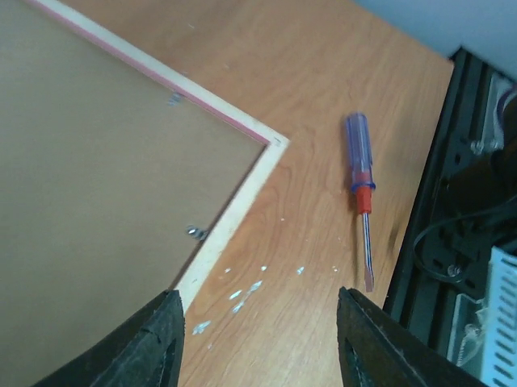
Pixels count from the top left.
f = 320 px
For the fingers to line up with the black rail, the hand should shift 18.3 centimetres right.
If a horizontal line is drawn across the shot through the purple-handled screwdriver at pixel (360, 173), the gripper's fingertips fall below it.
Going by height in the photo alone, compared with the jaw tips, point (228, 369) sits lower.
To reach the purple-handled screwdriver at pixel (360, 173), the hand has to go right.
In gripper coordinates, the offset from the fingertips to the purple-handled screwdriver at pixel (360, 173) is 9.9 centimetres right, 3.9 centimetres down and 21.9 centimetres forward.
